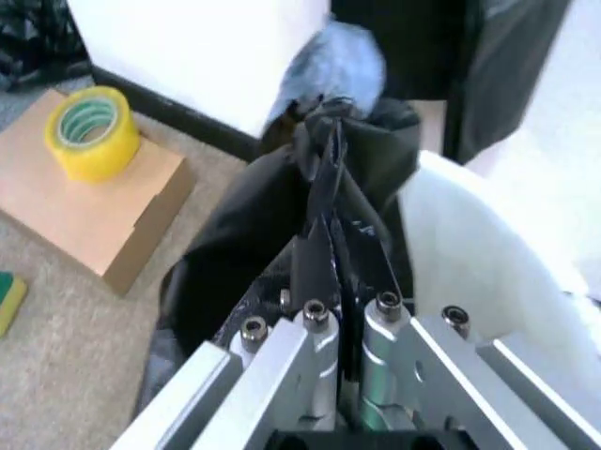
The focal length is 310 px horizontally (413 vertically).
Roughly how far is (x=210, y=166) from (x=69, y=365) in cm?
30.7

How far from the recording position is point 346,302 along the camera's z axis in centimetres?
10.1

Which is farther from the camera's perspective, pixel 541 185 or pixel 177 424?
pixel 541 185

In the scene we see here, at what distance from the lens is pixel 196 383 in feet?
0.221

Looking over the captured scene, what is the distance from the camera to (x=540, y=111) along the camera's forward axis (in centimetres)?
31.5

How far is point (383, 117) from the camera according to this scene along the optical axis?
0.570 feet

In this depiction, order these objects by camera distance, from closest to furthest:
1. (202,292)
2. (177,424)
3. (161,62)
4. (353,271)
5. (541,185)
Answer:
(177,424)
(353,271)
(202,292)
(541,185)
(161,62)

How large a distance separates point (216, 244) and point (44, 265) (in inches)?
17.01

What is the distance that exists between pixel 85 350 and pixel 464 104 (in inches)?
19.61

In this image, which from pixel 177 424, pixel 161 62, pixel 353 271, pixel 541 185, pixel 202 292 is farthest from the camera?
pixel 161 62

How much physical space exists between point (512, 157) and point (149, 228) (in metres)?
0.489

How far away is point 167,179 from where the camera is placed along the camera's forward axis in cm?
47.4

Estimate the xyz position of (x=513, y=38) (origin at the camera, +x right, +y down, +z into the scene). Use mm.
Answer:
(167, -109, 233)

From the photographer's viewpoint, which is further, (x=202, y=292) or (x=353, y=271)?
(x=202, y=292)

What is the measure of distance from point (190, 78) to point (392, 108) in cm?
43.0

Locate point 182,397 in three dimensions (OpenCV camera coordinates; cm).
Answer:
(-2.4, 2.7, 6.5)

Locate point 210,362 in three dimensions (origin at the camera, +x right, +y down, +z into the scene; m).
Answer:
(-0.020, 0.024, 0.072)

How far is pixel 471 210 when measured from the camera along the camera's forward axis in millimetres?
230

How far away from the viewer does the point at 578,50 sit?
0.275 meters

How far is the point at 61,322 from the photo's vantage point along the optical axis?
42.4 centimetres

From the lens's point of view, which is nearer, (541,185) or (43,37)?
(541,185)

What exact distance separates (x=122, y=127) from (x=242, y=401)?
49.5 centimetres

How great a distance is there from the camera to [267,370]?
69 mm
